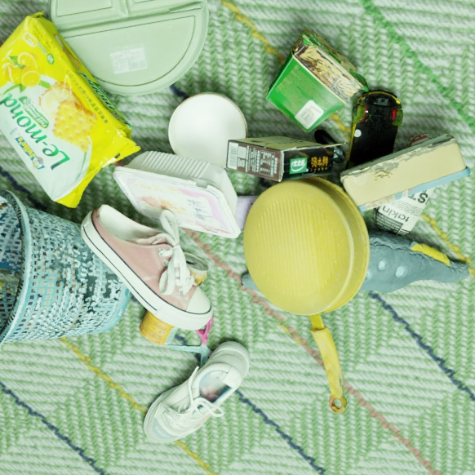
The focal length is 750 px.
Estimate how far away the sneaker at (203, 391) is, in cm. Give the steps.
Edge pixels: (148, 439), (248, 353)
Real size across the line of sight ≈ 21.4 cm
Apparent size = √((248 − 148)² + (439 − 353)²) = 132 px
Depth = focal length × real size ÷ apparent size = 750 × 21.4 ÷ 132 = 121.6 cm
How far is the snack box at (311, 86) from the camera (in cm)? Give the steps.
Edge pixels: (288, 54), (350, 107)
Real size across the line of sight ≈ 11.3 cm
Apparent size = √((350 − 288)² + (107 − 54)²) = 82 px
Depth = focal length × real size ÷ apparent size = 750 × 11.3 ÷ 82 = 103.4 cm
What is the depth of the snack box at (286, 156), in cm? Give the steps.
Edge pixels: (226, 158), (345, 158)
Real size across the line of sight ≈ 16.5 cm
Apparent size = 345 − 226 = 119 px
Depth = focal length × real size ÷ apparent size = 750 × 16.5 ÷ 119 = 104.0 cm
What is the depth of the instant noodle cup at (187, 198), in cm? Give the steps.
Edge pixels: (113, 174), (237, 205)
Real size across the line of sight ≈ 18.5 cm
Apparent size = √((237 − 113)² + (205 − 174)²) = 128 px
Depth = focal length × real size ÷ apparent size = 750 × 18.5 ÷ 128 = 108.4 cm
